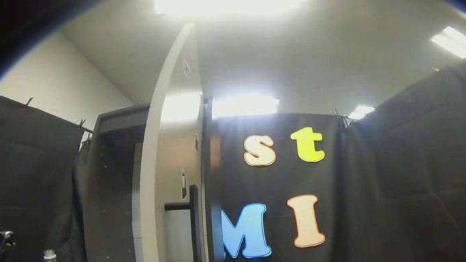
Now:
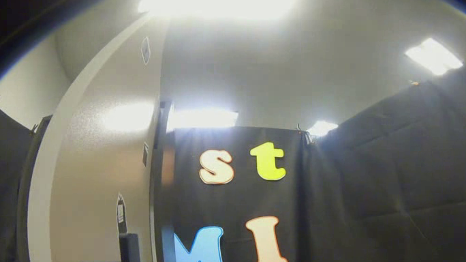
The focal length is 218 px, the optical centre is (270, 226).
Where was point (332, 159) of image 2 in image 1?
[367, 142]
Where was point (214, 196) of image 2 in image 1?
[258, 177]
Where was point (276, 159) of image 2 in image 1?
[315, 142]
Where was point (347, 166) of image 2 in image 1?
[381, 148]
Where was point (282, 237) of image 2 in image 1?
[320, 214]
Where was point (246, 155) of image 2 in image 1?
[287, 139]
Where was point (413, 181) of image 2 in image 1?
[440, 163]
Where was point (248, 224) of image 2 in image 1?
[289, 202]
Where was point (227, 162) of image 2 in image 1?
[269, 145]
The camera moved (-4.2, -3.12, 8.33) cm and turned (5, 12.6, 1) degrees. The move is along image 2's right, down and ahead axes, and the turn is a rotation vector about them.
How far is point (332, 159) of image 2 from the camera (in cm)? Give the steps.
Same point in image 1: (367, 142)
Lens distortion: too large to triangulate
Depth ≈ 104.0 cm
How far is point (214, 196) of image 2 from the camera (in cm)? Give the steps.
Same point in image 1: (258, 177)
Lens distortion: too large to triangulate
Depth ≈ 96.9 cm
